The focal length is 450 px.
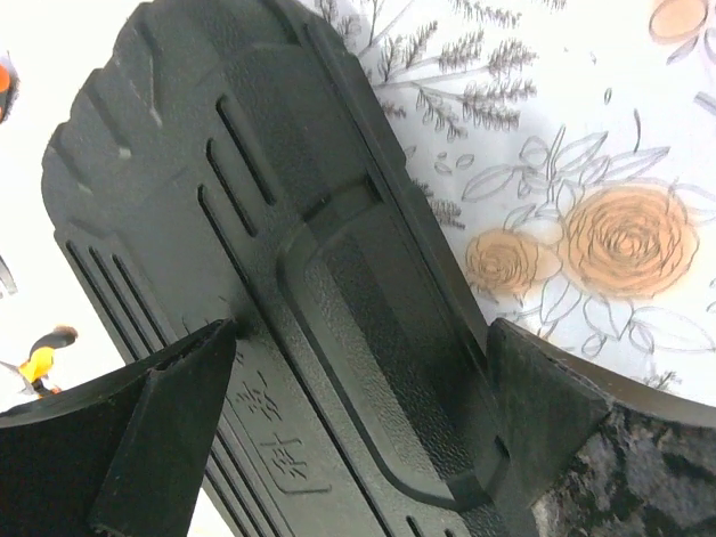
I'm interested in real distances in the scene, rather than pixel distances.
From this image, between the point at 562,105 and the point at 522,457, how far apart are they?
4.16 inches

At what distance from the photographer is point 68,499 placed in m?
0.066

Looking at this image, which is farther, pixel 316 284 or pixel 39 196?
pixel 39 196

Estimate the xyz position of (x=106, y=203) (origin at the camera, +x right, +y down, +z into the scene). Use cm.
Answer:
(-9.3, -2.4, 16.5)

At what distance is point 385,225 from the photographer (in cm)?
12.8

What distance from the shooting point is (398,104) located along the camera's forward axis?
0.164 m

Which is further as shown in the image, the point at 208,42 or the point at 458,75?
the point at 458,75

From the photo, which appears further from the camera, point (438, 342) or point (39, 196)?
point (39, 196)

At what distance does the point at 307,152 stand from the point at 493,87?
2.75 inches

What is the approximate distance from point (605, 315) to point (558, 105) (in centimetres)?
7.4

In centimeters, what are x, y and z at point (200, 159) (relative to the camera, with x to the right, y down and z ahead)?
(-4.8, -3.3, 13.5)

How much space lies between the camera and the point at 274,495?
0.178m

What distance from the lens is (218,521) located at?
0.353 meters

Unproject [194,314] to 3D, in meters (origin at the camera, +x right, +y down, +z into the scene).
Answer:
(-0.058, 0.016, 0.158)

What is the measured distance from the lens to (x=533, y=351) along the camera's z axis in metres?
0.108

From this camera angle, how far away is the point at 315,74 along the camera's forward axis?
0.126 meters

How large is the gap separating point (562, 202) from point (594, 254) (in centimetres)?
2.1

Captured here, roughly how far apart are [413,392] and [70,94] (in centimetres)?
25.7

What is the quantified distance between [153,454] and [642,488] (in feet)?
0.289

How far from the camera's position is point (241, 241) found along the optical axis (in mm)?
137

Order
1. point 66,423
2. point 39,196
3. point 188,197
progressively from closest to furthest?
point 66,423, point 188,197, point 39,196

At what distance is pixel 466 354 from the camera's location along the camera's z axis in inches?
5.26

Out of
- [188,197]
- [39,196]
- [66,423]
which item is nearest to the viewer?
[66,423]
